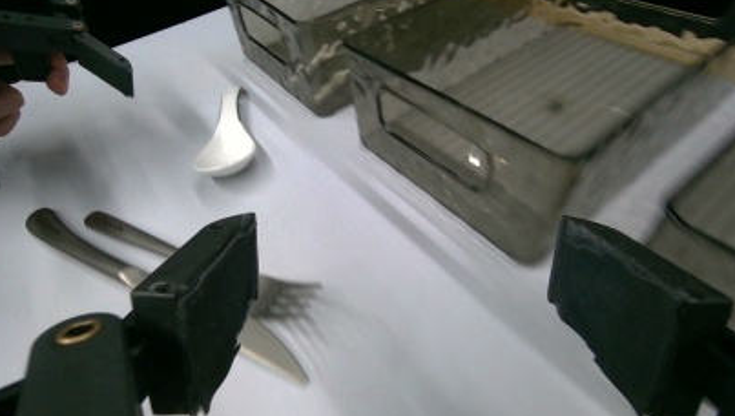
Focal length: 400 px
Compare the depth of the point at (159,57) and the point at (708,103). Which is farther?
The point at (159,57)
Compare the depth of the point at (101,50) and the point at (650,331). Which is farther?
The point at (101,50)
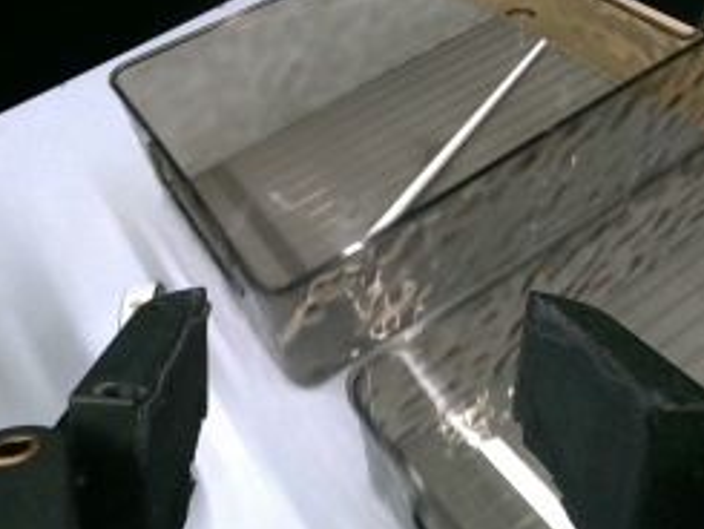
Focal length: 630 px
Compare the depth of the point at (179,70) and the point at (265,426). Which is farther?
The point at (179,70)
